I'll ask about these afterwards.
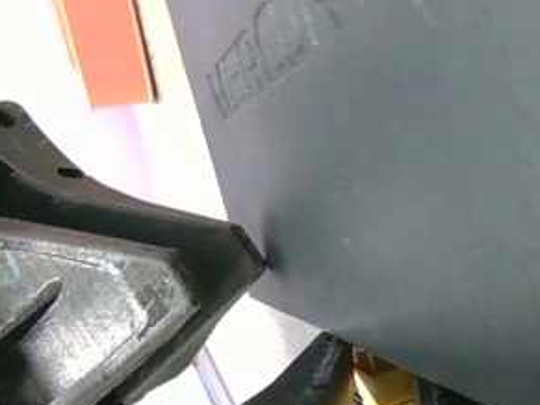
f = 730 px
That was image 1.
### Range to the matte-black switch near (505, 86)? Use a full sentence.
The camera depth at the matte-black switch near (505, 86) is 5.8 centimeters.

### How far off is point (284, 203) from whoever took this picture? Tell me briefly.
The camera's distance to point (284, 203) comes out to 13.8 centimeters.

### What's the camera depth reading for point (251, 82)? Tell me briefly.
The distance between the lens and point (251, 82) is 13.6 centimeters.

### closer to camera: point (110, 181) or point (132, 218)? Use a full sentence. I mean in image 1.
Between point (110, 181) and point (132, 218), the one that comes first in depth is point (132, 218).

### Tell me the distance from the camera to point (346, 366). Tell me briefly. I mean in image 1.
Judging by eye, point (346, 366) is 12.1 centimeters from the camera.

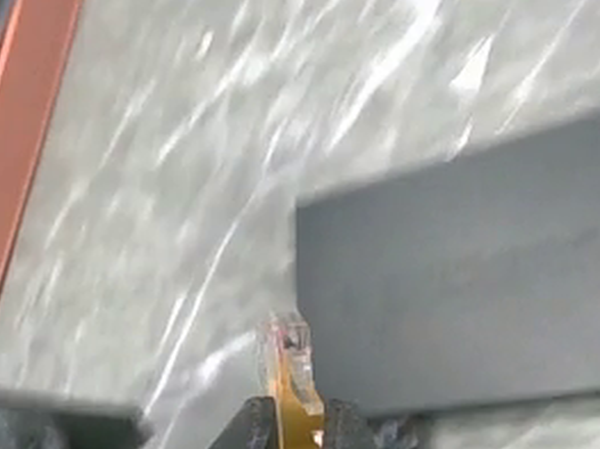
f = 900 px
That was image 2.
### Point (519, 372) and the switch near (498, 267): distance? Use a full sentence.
A straight line from point (519, 372) to the switch near (498, 267) would be 4.0 centimeters long.

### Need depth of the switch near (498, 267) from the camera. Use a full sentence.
In this image, the depth of the switch near (498, 267) is roughly 32.6 centimeters.

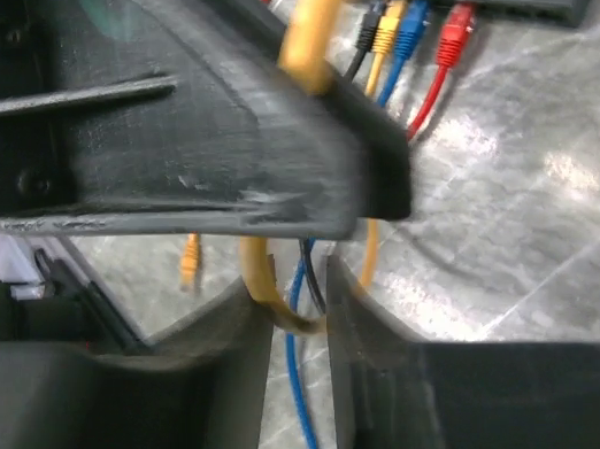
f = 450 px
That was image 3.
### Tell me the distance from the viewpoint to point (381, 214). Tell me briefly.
The camera depth at point (381, 214) is 6.1 centimeters.

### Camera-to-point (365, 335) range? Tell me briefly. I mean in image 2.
Point (365, 335) lies at roughly 35.6 centimeters from the camera.

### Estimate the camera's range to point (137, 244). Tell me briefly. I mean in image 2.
Looking through the camera, point (137, 244) is about 50.3 centimeters away.

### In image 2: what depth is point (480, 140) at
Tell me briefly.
The distance from the camera to point (480, 140) is 37.7 centimeters.

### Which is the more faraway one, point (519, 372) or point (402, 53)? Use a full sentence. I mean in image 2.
Seen from the camera, of point (519, 372) and point (402, 53) the further one is point (402, 53).

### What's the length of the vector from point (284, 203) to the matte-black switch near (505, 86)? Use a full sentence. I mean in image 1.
The distance from point (284, 203) to the matte-black switch near (505, 86) is 8.3 centimeters.

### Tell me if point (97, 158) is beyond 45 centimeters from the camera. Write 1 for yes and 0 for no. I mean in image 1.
1

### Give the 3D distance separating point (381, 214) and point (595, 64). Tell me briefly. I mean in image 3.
The Euclidean distance from point (381, 214) to point (595, 64) measures 21.7 centimeters.

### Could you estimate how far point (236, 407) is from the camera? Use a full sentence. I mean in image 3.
The estimated depth of point (236, 407) from the camera is 6.7 centimeters.

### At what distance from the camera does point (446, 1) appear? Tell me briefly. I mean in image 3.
The distance between the lens and point (446, 1) is 24.5 centimeters.

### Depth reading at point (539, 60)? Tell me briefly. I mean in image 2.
The depth of point (539, 60) is 36.9 centimeters.

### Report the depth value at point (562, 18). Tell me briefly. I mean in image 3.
Point (562, 18) is at a depth of 22.3 centimeters.

